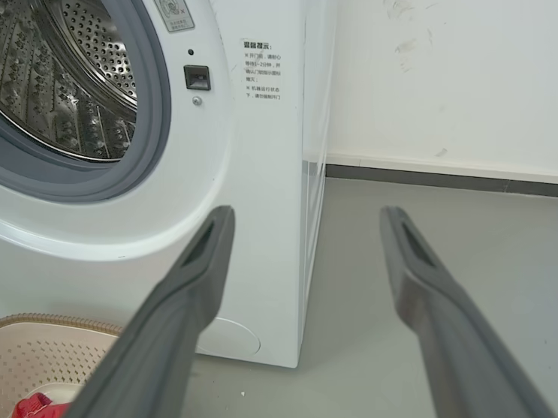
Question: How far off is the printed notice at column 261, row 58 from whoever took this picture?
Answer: 0.301m

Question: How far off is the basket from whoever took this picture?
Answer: 0.538m

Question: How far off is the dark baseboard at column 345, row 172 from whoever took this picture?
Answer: 1.058m

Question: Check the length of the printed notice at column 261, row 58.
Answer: 0.048m

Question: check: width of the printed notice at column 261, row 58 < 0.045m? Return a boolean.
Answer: True

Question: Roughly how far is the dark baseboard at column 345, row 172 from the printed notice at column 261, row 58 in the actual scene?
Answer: 0.774m

